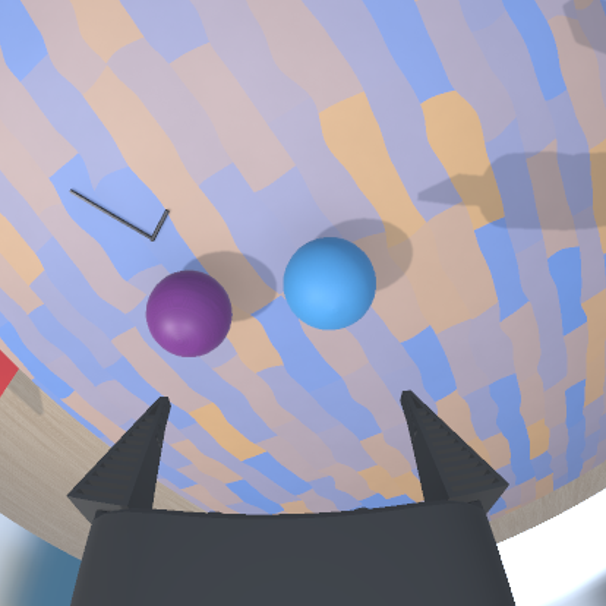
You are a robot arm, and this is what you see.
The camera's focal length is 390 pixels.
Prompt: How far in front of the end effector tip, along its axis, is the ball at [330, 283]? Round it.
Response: The ball at [330, 283]: 11 cm.

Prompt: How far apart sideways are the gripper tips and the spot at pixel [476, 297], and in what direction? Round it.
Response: For the spot at pixel [476, 297]: 18 cm to the right.

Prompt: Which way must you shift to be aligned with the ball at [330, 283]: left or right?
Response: Right, judging by the image.

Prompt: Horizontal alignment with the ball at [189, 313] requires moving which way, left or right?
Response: Should be left.

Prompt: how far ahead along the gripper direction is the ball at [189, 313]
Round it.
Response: 12 cm forward.

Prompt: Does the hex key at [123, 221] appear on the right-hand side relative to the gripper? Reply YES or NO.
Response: NO

